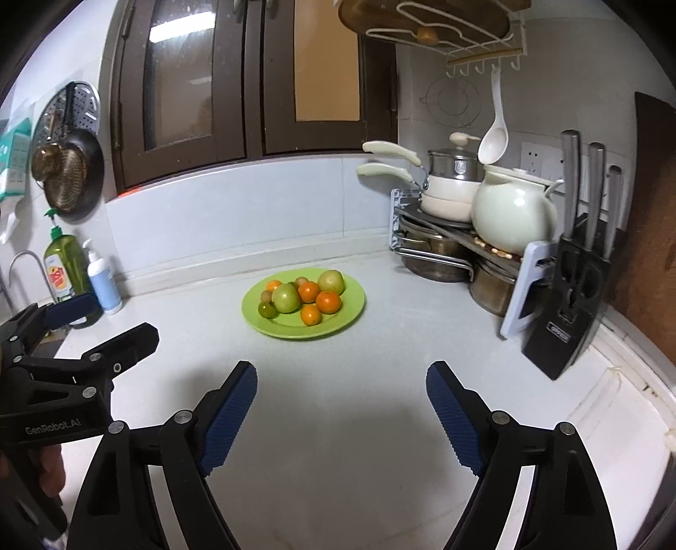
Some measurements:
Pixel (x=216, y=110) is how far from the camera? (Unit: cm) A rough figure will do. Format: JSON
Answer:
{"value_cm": 46}
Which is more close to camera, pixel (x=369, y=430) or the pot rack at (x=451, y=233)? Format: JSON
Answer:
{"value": "pixel (x=369, y=430)"}
